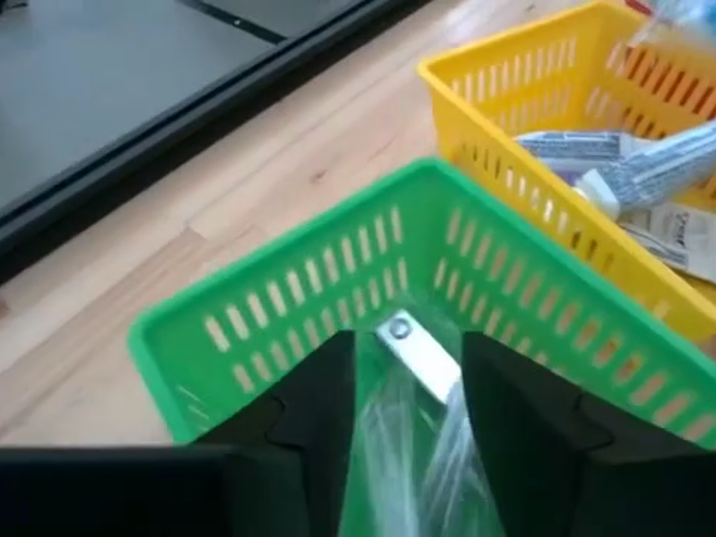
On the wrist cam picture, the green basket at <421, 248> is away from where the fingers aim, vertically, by 0.1 in up.
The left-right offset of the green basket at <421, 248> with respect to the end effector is 0.4 in to the right.
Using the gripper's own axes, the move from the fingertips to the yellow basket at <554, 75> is 3.2 in to the right, 2.6 in up and 6.3 in forward.
